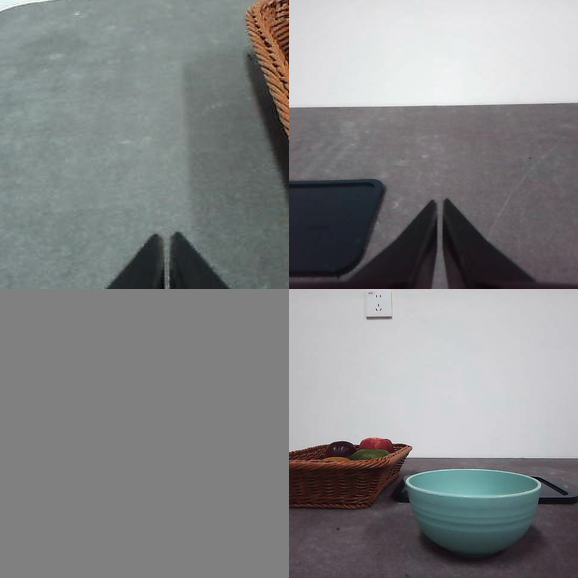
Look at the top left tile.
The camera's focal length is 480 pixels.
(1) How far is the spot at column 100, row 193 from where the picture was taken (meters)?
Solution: 0.331 meters or so.
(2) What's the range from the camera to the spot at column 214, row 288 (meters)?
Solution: I'd say 0.092 meters.
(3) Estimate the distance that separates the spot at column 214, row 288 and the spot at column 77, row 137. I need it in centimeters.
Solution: Roughly 30.9 centimeters.
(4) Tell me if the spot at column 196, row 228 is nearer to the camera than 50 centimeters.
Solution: yes
